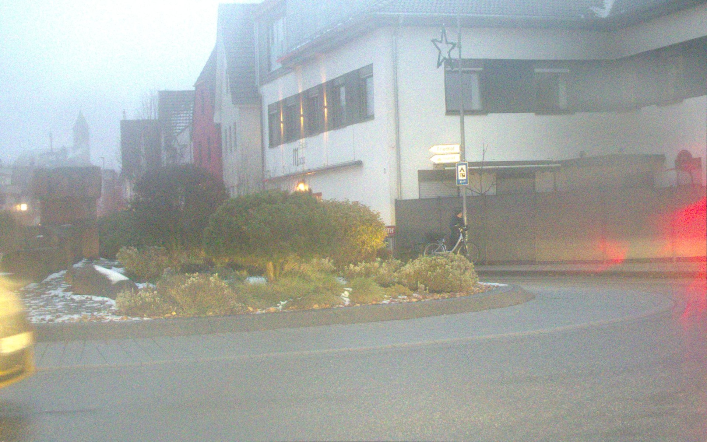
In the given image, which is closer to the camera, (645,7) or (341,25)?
(645,7)

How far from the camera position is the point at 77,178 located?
1926cm

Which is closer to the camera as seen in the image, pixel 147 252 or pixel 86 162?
pixel 147 252

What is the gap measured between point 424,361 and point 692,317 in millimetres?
5444

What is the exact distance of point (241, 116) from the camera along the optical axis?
199ft

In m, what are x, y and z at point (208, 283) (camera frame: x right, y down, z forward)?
(-1.60, 0.75, 14.11)

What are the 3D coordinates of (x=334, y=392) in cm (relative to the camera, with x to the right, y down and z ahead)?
(-13, 135, 978)

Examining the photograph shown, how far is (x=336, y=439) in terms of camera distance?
25.8 feet

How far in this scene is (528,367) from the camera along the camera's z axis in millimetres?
11075

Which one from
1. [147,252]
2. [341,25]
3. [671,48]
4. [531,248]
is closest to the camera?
[147,252]

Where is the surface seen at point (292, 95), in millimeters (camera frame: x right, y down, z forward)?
(-2264, -4668, 49190)

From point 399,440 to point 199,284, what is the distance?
649 cm

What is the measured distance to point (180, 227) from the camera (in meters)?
17.3

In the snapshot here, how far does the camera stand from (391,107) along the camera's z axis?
38545mm

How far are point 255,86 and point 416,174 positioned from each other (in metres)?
20.5

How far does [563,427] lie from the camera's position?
818 cm

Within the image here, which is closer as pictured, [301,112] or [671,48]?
[671,48]

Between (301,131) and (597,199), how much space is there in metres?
17.6

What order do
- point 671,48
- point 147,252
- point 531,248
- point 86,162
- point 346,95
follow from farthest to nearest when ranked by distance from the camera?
point 346,95
point 671,48
point 531,248
point 86,162
point 147,252

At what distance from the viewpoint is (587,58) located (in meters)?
40.3

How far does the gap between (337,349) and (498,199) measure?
2373cm

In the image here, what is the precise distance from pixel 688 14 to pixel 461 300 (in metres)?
23.2

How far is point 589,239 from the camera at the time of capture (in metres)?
33.7
